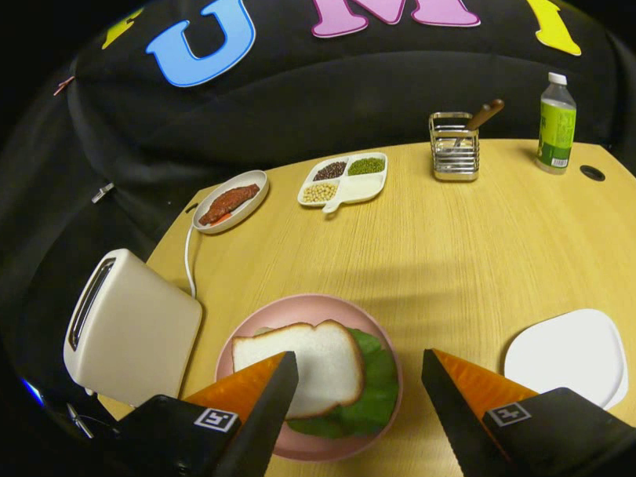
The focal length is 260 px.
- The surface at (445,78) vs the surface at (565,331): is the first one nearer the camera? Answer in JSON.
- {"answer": false}
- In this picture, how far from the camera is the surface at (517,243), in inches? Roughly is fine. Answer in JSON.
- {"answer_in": 10}
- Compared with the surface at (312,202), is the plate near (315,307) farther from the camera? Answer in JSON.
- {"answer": false}
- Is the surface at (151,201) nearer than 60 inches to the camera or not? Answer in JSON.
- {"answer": true}
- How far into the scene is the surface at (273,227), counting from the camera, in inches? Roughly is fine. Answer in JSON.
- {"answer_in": 18}
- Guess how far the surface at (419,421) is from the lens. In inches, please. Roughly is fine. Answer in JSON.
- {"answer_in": 6}
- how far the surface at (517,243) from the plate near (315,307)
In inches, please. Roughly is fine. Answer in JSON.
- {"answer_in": 10}
